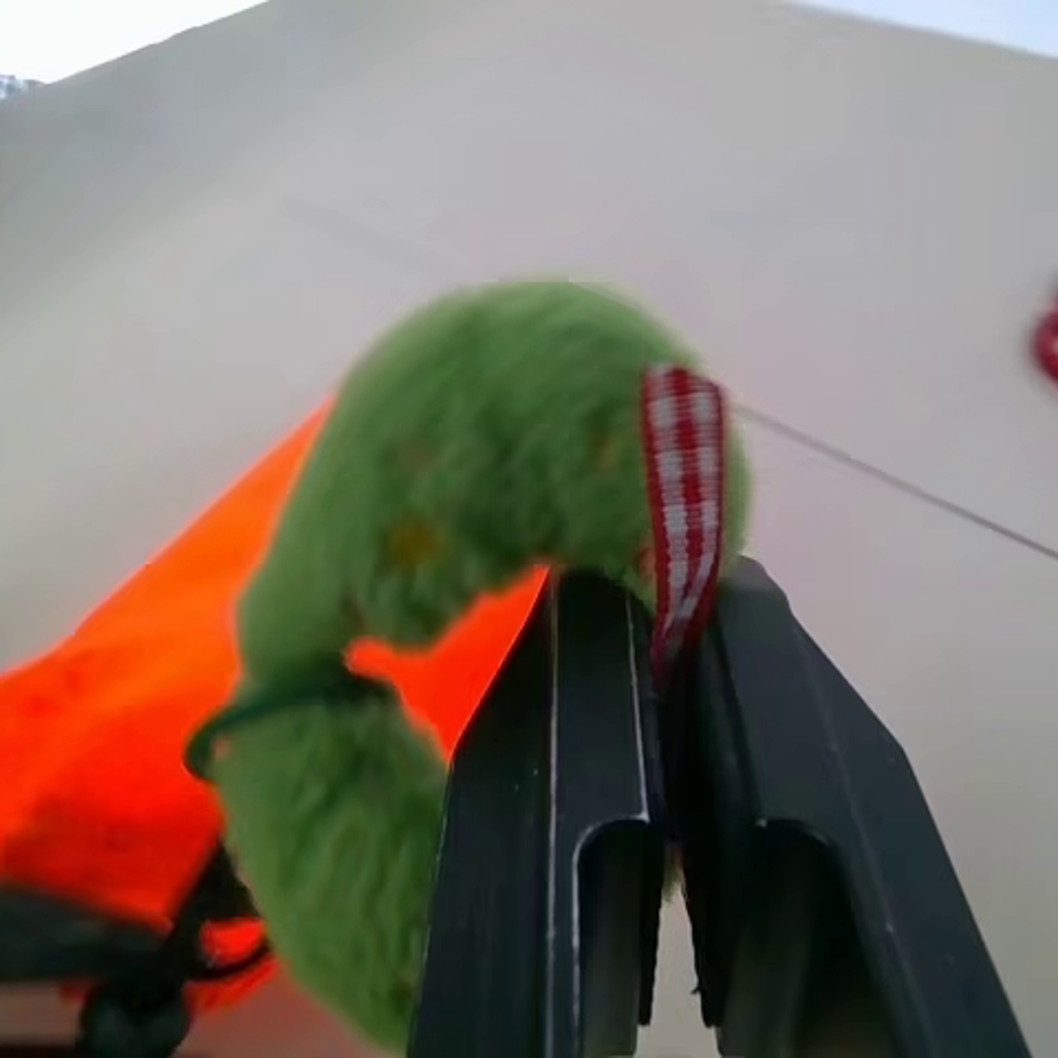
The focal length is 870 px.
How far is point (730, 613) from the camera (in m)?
0.077
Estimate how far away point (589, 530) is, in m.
0.081
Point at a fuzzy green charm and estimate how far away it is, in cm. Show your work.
Pixel: (472, 461)
Endpoints: (264, 915), (607, 294)
Size in the image = √((607 − 264)² + (915 − 294)²) = 709 px
Actual size ≈ 6.9 cm
Distance from the camera = focal length × actual size / size in the image = 870 × 6.9 / 709 = 8.5 cm
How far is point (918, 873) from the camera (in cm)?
5.8
